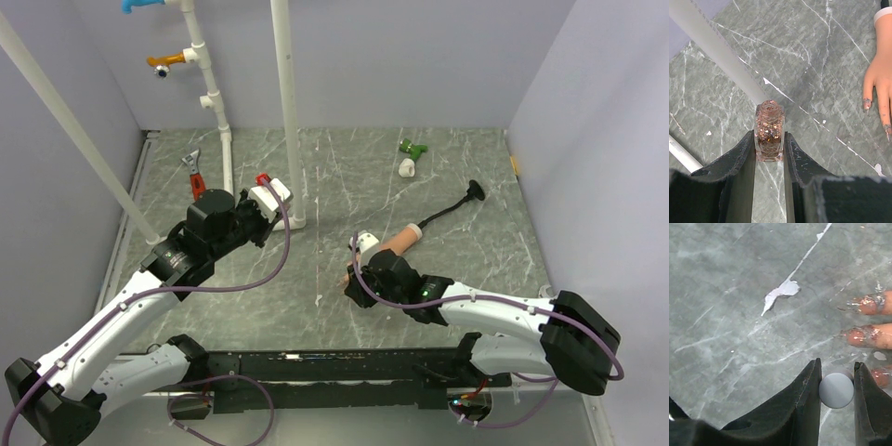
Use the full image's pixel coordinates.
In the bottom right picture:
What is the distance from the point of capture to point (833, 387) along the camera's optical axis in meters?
0.127

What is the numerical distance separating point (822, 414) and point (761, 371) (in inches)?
2.15

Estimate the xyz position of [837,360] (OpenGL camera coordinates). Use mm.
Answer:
(39, -18, -204)

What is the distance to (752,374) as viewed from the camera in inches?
9.13

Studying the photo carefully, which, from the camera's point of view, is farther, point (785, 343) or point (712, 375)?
point (712, 375)

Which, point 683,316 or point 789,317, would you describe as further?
point 683,316

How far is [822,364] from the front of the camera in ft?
0.683

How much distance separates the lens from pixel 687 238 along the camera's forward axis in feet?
0.838

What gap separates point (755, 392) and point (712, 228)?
129mm

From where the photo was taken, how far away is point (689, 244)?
0.835ft

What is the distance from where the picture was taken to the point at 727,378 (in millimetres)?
241

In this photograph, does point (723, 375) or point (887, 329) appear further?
point (723, 375)

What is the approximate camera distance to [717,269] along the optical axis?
24.4 centimetres

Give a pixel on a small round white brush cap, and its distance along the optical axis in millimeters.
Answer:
(837, 390), 127 millimeters

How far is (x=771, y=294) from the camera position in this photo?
0.737ft

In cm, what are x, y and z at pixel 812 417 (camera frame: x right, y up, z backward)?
(1.1, -2.9, -10.5)

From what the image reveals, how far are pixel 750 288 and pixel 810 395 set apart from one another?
0.143m

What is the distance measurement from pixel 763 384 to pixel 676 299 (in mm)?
99
